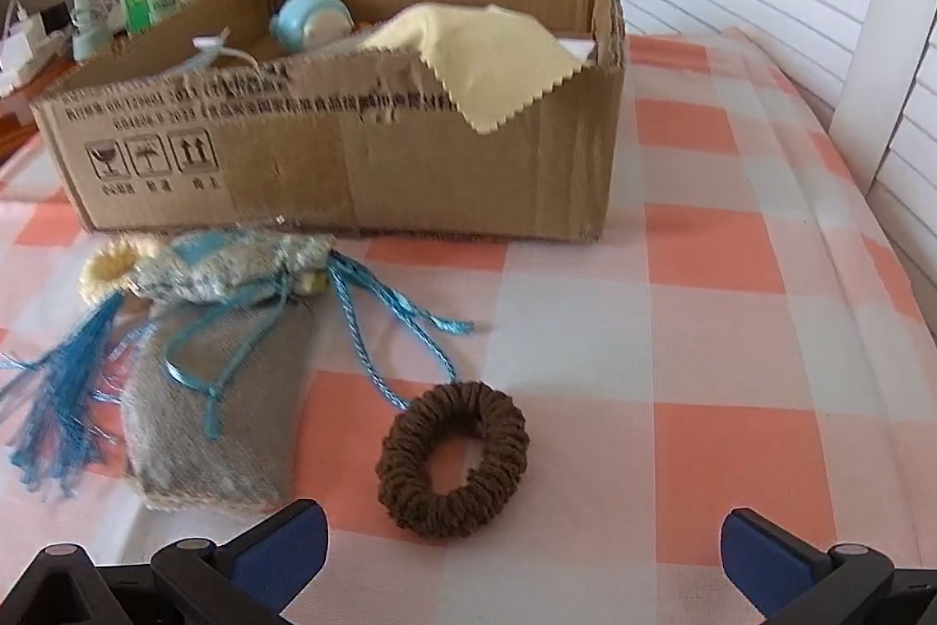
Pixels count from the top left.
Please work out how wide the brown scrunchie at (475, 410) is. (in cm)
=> 3.9
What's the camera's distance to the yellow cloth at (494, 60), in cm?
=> 16.9
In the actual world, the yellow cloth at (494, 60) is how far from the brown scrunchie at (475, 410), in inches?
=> 4.1
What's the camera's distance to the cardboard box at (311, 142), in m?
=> 0.203
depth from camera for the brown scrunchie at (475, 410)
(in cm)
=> 17.6
